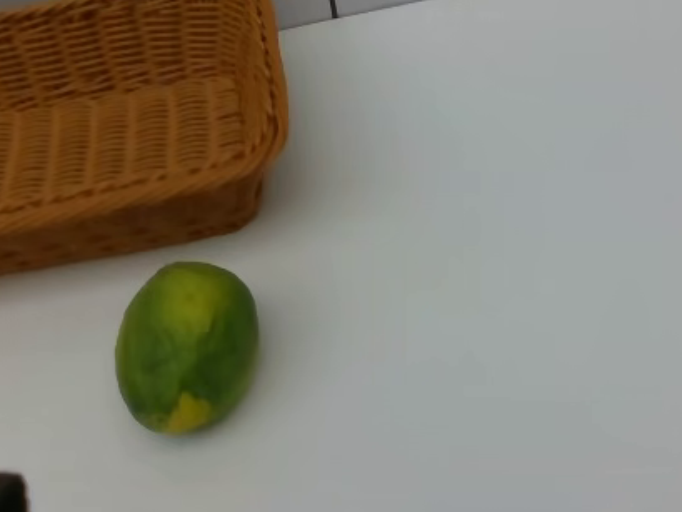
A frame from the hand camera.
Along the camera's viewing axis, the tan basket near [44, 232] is 52.1 cm out.
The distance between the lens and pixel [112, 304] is 53.5 cm.
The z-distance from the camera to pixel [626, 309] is 48.1 cm.
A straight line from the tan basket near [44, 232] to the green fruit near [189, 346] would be 13.2 cm long.
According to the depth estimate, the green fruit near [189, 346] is 43.6 cm from the camera.
